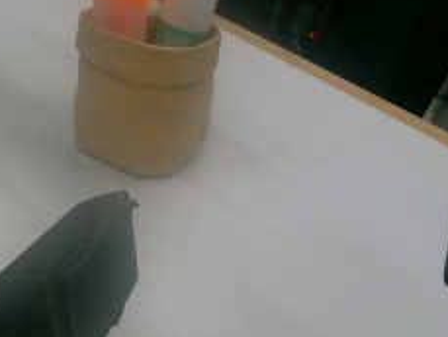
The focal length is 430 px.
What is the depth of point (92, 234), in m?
0.076
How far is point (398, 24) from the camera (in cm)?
162.4
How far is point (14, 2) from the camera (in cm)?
39.3
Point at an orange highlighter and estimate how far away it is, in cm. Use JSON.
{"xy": [116, 0], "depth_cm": 19.5}
